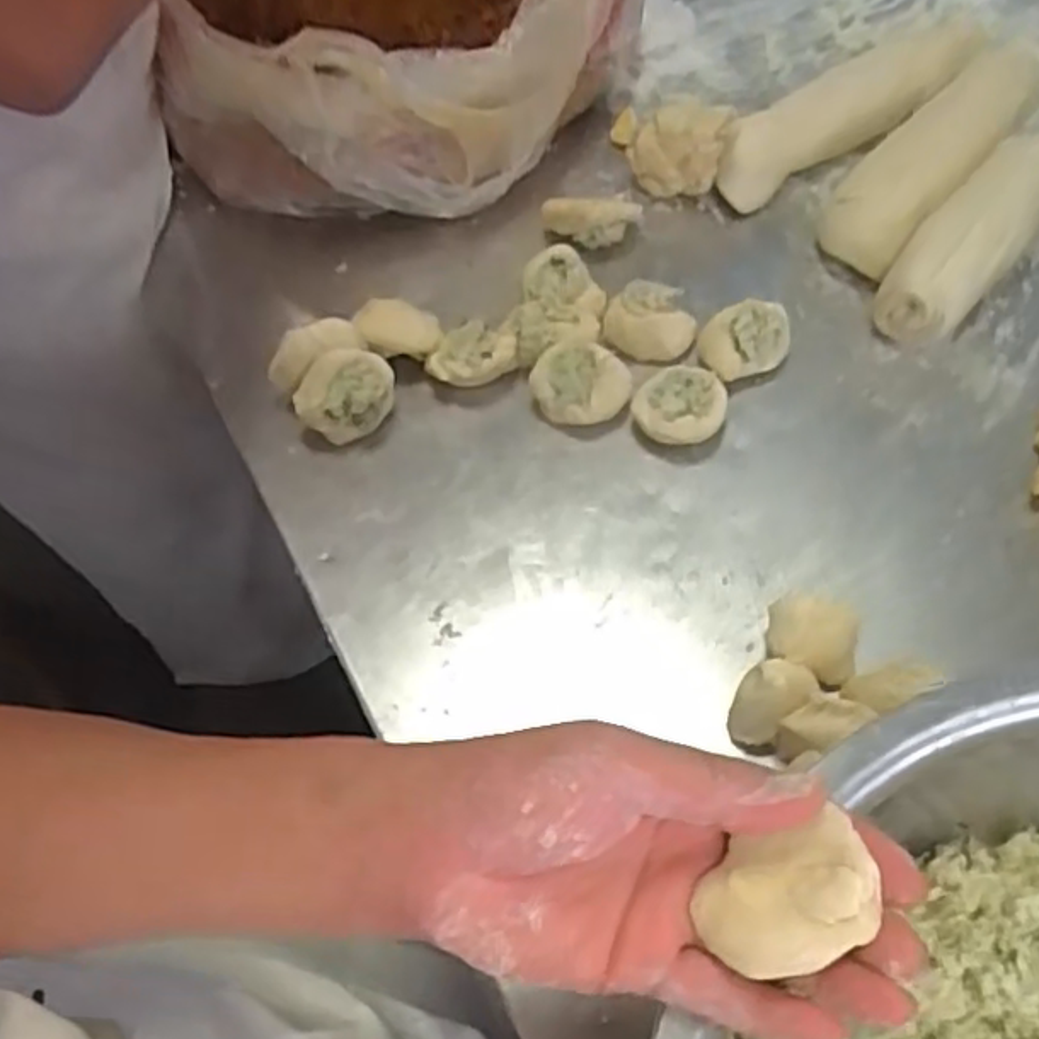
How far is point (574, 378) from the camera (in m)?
0.551
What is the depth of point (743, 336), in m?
0.573
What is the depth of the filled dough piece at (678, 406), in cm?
56.9
